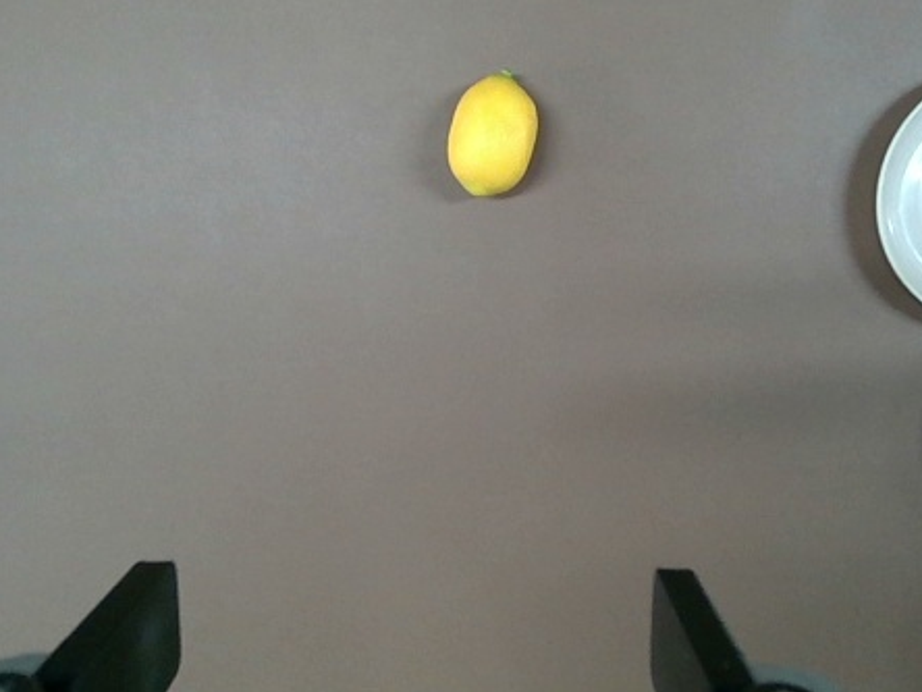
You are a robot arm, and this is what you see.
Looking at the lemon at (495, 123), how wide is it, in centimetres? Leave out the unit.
6.2
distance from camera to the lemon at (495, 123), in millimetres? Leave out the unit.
565
